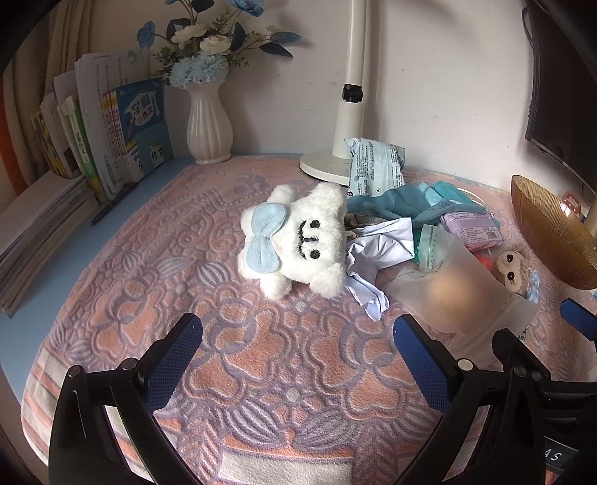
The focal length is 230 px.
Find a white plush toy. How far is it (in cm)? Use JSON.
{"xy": [295, 240], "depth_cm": 14.5}
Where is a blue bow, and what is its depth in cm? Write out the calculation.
Position in the image: (268, 219)
Opposite edges: (261, 273), (271, 203)
Size in the image = √((271 - 261)² + (273 - 203)²) = 71 px
Actual size ≈ 4.8 cm
Depth = focal length × actual size / size in the image = 230 × 4.8 / 71 = 15.5 cm
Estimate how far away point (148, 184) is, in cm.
36.3
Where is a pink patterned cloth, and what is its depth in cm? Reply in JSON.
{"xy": [299, 389], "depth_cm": 11.7}
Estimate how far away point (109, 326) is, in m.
0.13
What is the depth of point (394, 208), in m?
0.22
